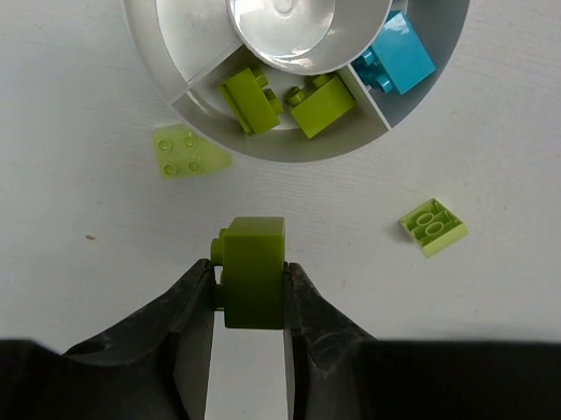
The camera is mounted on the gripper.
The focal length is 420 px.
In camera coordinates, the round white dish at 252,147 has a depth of 214 millimetres.
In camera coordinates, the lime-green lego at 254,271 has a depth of 136 millimetres.
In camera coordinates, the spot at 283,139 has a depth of 239 millimetres.
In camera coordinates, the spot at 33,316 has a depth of 331 millimetres.
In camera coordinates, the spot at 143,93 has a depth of 275 millimetres.
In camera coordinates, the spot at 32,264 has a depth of 314 millimetres.
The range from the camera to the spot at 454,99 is 297 millimetres.
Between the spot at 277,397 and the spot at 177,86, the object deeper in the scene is the spot at 277,397.
